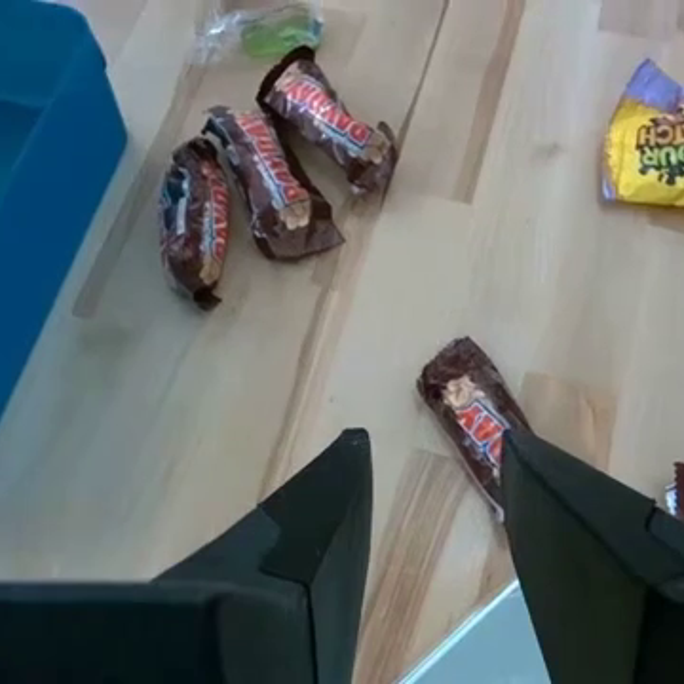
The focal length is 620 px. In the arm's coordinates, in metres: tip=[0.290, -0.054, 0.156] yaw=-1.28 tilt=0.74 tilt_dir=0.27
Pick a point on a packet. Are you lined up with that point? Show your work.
Packet: at (677, 141)
Spot straight below the gripper: (401, 538)
Error right in the picture ≈ 0.139 m
Error up in the picture ≈ 0.185 m
Picture right, in the arm's axes = (cos(yaw), sin(yaw)) = (cos(-1.28), sin(-1.28)) = (0.287, -0.958)
Picture up, in the arm's axes = (-sin(yaw), cos(yaw)) = (0.958, 0.287)
Move = error right * picture right + error up * picture up = 0.139 * (0.287, -0.958) + 0.185 * (0.958, 0.287) = (0.217, -0.080) m
New position = tip + move = (0.290, -0.054) + (0.217, -0.080) = (0.507, -0.134) m
Length of the move = sqrt(0.217^2 + (-0.080)^2) = 0.231 m
Lined up (within 0.02 m)? 0.231 >= 0.02, so no
